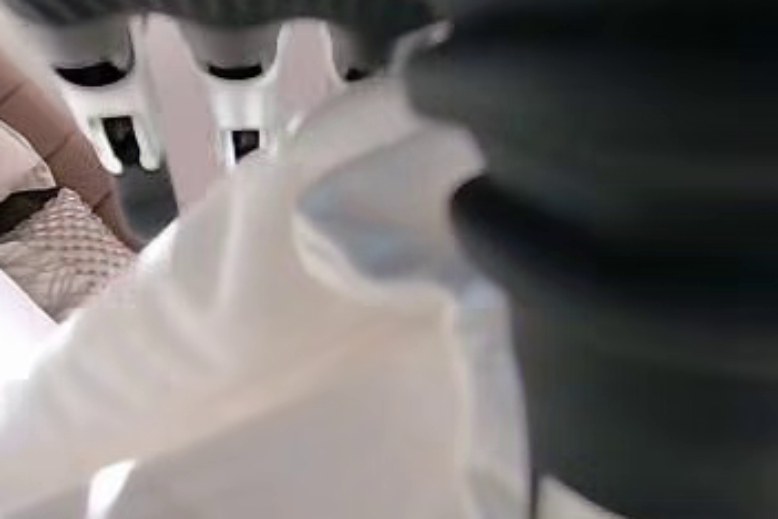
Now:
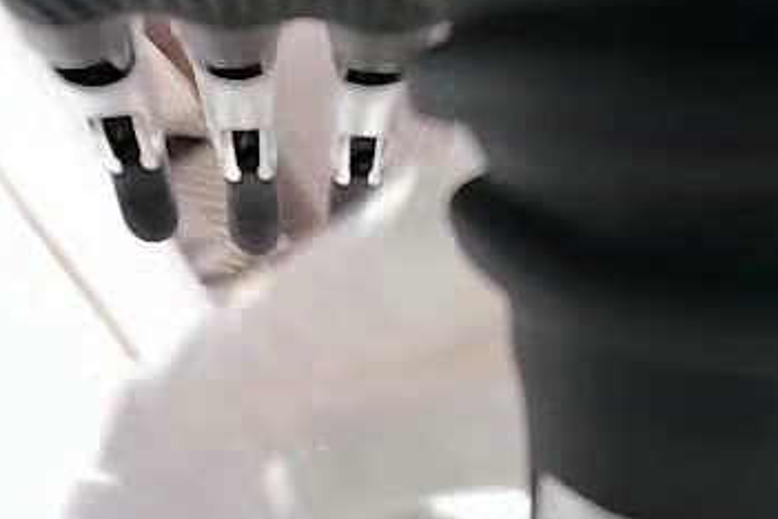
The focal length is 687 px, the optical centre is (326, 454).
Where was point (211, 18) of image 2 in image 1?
on the gripper
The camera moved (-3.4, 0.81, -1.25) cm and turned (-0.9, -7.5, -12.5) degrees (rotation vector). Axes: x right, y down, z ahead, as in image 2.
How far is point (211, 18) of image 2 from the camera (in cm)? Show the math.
Same point in image 1: it moves with the camera, so can't triangulate
Estimated depth ≈ 7.5 cm
